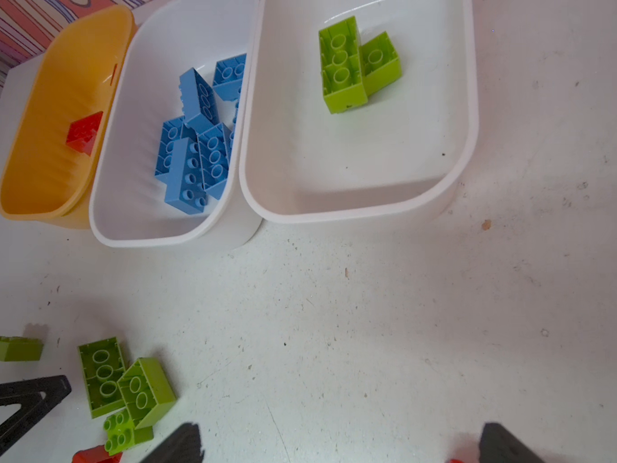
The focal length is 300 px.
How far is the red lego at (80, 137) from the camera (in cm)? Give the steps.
Actual size ≈ 4.5 cm
Opposite edges: (77, 150), (87, 116)
Apparent size = √((87 − 77)² + (150 − 116)²) = 35 px
Depth = focal length × actual size / apparent size = 300 × 4.5 / 35 = 38.6 cm
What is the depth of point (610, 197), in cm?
19.7
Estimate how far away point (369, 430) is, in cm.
21.6
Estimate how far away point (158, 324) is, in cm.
30.7
